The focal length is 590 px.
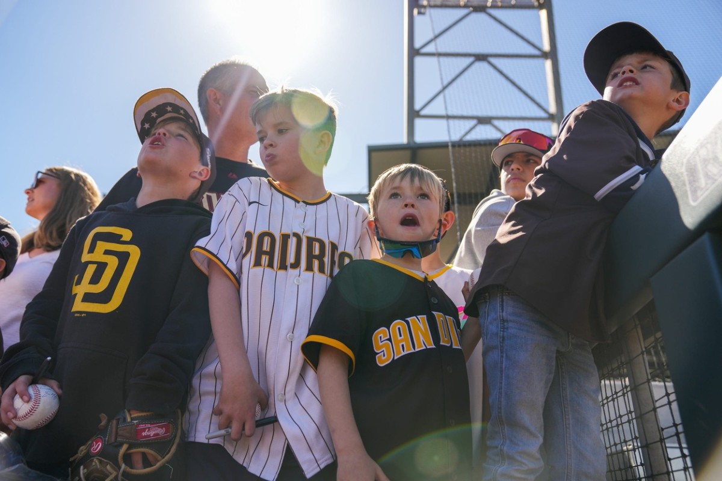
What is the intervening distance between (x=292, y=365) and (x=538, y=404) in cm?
63

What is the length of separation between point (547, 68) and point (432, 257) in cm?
858

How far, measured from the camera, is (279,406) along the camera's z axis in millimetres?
1510

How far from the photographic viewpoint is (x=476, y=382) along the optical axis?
1778mm

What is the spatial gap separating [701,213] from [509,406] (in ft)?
2.31

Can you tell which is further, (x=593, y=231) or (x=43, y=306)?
(x=43, y=306)

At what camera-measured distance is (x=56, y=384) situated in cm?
156

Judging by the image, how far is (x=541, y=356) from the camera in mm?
1456

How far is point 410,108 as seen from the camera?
8.78 m

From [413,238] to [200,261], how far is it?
2.07 feet

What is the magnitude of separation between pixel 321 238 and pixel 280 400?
0.50 m

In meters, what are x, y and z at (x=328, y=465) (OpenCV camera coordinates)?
(-0.08, 0.55, 1.45)

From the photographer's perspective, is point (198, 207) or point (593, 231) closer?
point (593, 231)

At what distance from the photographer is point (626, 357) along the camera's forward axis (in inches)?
57.0

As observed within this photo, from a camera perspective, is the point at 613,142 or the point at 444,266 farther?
the point at 444,266

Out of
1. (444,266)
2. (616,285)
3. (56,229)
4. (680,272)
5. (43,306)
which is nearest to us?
(680,272)

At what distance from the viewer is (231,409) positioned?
143cm

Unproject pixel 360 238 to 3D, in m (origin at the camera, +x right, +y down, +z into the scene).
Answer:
(0.00, -0.01, 1.92)

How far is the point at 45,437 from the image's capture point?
154 centimetres

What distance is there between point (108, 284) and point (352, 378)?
75 centimetres

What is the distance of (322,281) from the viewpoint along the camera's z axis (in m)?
1.70

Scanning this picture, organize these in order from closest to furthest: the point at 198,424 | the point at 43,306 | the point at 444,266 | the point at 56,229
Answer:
the point at 198,424
the point at 43,306
the point at 444,266
the point at 56,229

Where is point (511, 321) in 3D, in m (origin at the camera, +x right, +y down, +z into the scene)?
(0.38, 0.20, 1.48)
